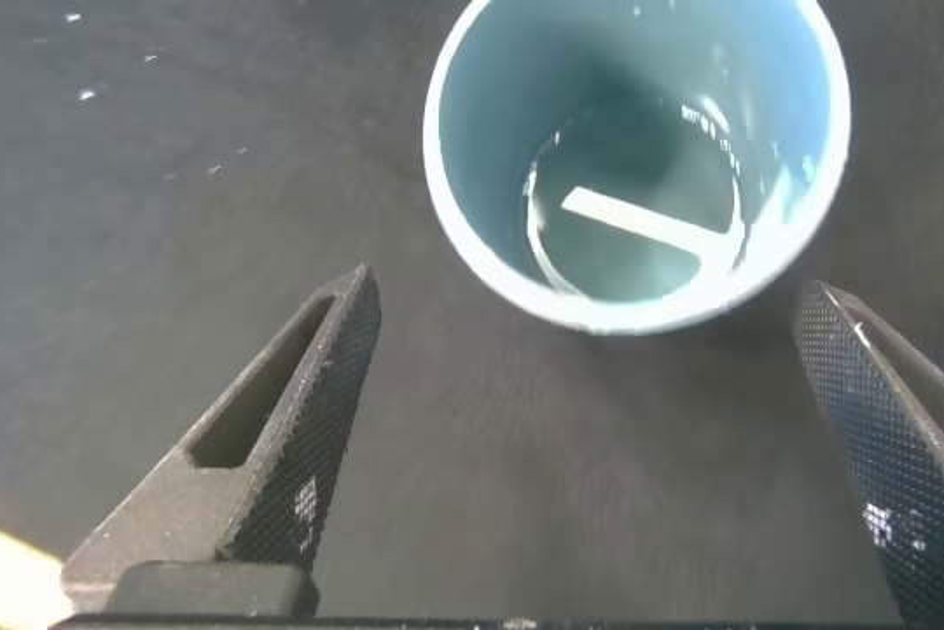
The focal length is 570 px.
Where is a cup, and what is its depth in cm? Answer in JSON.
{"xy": [638, 121], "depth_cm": 17.1}
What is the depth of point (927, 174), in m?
0.18
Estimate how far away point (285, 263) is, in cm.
21.3
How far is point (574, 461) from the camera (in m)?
0.19
